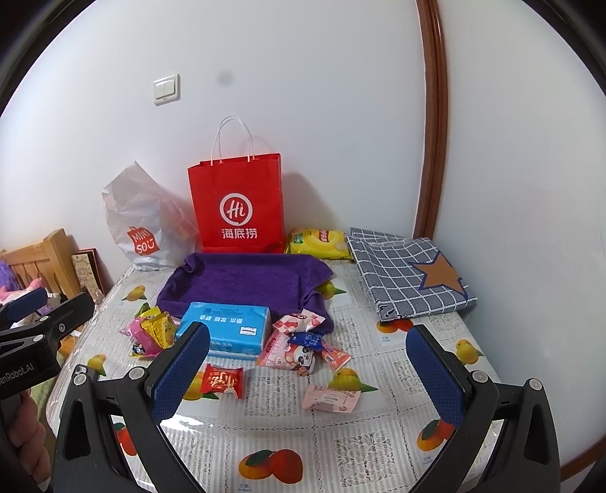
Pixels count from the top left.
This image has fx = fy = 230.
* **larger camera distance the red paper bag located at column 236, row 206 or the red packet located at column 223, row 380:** the red paper bag
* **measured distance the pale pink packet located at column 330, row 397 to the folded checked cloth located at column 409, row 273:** 36.9 cm
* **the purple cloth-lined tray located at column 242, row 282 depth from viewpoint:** 53.9 cm
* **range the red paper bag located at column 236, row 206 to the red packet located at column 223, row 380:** 38.9 cm
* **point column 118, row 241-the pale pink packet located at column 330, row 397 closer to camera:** the pale pink packet located at column 330, row 397
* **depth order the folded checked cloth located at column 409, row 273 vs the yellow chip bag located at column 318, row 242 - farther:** the yellow chip bag
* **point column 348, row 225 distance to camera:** 72.6 cm
